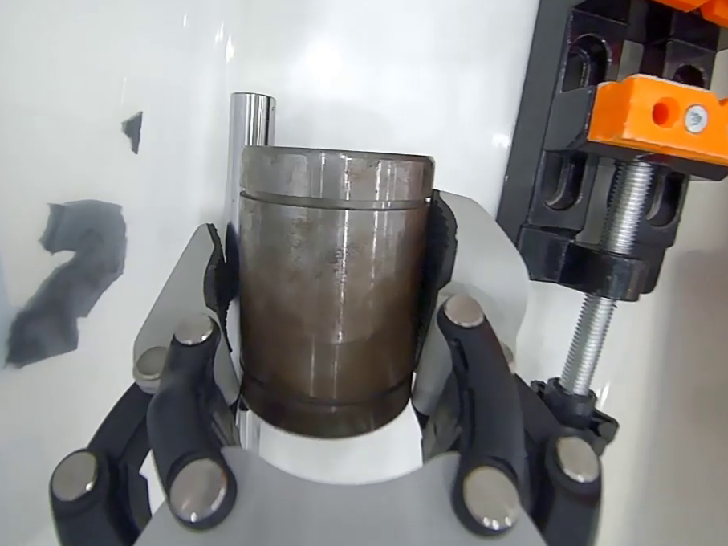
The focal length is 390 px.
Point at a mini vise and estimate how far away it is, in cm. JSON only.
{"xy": [649, 141], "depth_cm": 9.4}
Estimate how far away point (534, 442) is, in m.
0.072
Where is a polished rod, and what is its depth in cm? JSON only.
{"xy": [252, 134], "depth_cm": 12.2}
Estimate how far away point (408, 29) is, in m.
0.129
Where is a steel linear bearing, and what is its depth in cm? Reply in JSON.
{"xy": [328, 286], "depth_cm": 9.0}
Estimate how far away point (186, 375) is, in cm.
7.6
